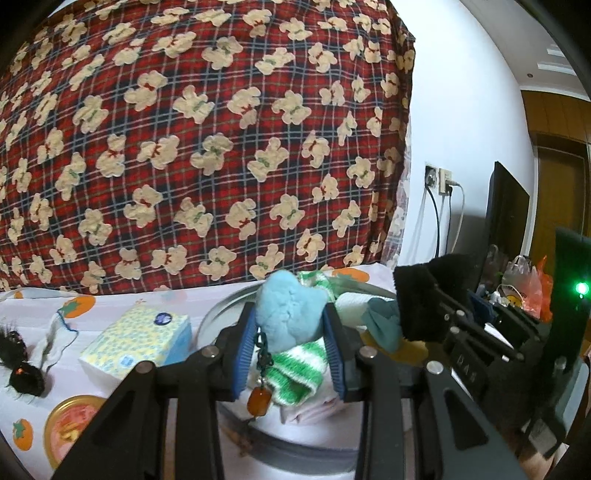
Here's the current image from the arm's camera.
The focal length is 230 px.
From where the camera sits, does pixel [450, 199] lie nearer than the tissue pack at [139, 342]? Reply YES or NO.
NO
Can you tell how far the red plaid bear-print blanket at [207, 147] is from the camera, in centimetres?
33.2 centimetres
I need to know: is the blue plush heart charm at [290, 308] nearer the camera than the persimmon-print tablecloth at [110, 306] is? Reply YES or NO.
YES
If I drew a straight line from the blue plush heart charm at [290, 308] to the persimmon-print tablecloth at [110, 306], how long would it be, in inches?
15.8 inches
